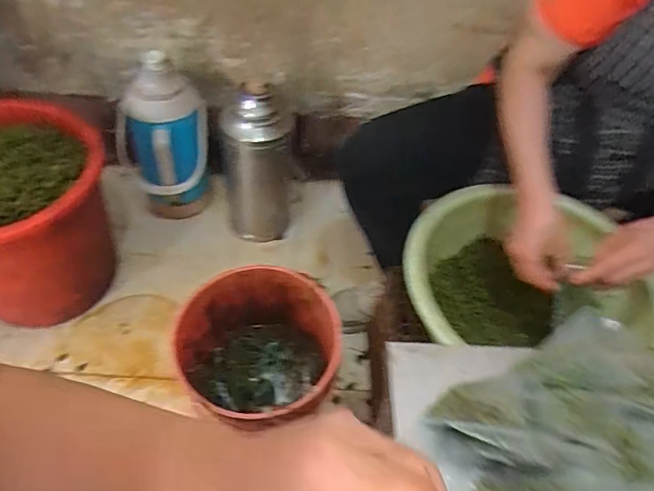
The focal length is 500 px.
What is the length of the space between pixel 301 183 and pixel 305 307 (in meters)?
0.42

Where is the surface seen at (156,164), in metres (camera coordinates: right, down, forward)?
(-0.340, -0.162, 0.997)

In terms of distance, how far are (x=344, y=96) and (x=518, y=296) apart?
0.58m

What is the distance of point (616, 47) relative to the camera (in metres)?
0.73

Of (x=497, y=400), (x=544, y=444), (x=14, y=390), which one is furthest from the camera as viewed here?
(x=497, y=400)

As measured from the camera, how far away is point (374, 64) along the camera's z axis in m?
1.06

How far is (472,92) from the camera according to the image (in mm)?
850

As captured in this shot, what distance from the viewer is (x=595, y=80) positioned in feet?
2.55

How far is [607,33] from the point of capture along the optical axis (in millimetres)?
727

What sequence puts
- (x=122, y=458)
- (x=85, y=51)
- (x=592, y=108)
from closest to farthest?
(x=122, y=458) → (x=592, y=108) → (x=85, y=51)

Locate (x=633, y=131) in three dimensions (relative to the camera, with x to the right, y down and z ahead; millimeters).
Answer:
(492, -184, 802)

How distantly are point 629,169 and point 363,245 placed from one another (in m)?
0.55

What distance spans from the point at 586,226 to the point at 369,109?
21.41 inches

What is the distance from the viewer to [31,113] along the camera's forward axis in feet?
2.90

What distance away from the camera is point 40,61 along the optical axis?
3.389 ft

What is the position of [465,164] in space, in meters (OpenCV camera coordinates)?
(0.263, -0.154, 0.947)

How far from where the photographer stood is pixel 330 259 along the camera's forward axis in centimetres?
115.5

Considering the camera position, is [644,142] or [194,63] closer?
[644,142]

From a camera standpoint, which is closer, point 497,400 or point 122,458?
point 122,458

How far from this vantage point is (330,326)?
85.2 cm

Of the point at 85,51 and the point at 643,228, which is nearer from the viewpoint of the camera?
the point at 643,228

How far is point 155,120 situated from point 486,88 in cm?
60.0

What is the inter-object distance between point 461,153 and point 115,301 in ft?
2.48
